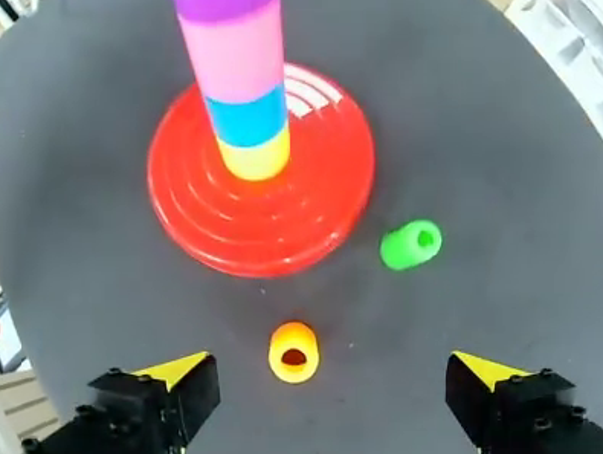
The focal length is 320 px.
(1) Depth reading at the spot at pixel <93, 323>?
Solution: The camera is 21.6 centimeters from the spot at pixel <93, 323>.
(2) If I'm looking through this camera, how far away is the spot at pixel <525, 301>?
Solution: I'd estimate 22.0 centimeters.
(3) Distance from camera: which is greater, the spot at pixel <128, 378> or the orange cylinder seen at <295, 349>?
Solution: It would be the orange cylinder seen at <295, 349>.
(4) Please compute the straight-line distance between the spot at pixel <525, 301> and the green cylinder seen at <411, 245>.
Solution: It comes to 14.1 centimeters.
